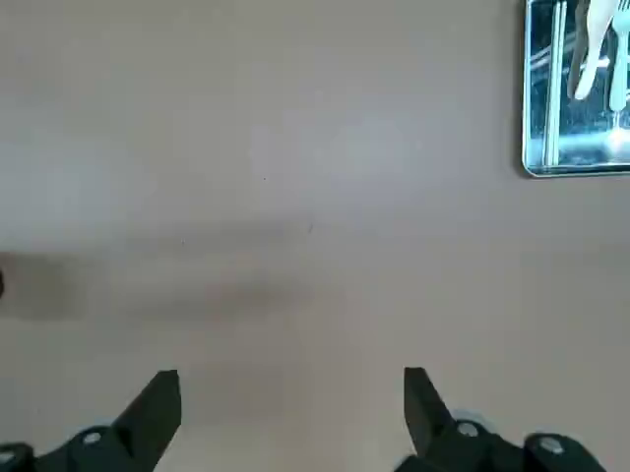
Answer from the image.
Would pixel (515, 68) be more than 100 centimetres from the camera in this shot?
No.
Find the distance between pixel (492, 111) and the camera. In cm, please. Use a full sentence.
Pixel (492, 111) lies at roughly 55.2 centimetres from the camera.
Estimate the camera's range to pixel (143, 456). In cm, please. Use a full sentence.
The depth of pixel (143, 456) is 11.5 centimetres.
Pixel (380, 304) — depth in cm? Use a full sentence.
The distance between the camera and pixel (380, 304) comes out to 58.8 centimetres.
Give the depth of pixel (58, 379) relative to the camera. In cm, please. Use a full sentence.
Pixel (58, 379) lies at roughly 59.9 centimetres from the camera.
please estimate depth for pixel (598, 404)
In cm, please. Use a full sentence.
The distance from the camera to pixel (598, 404) is 61.3 centimetres.
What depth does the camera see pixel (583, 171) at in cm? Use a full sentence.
The image puts pixel (583, 171) at a depth of 55.8 centimetres.
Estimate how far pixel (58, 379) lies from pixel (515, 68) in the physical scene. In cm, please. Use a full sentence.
The actual distance between pixel (515, 68) and pixel (58, 379) is close to 84.0 centimetres.
